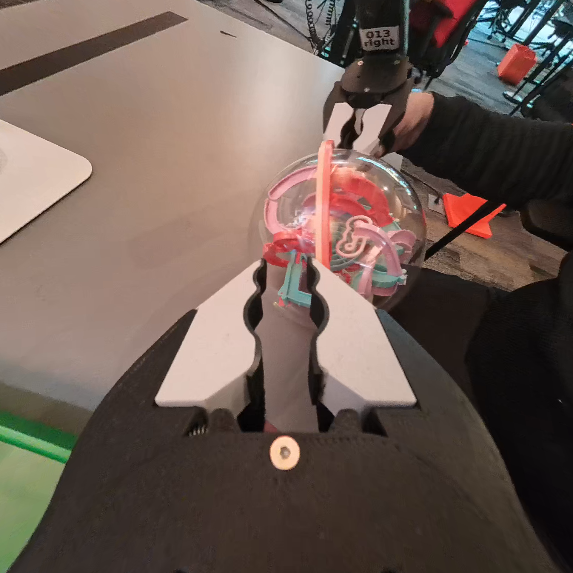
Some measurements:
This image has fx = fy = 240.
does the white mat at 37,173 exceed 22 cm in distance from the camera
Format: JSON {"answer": true}
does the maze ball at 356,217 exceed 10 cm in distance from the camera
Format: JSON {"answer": true}
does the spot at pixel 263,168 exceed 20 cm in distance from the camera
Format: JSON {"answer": true}
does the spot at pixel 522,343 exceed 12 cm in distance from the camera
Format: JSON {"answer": true}
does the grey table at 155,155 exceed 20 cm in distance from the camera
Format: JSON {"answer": true}
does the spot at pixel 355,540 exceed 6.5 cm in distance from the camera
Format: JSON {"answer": false}
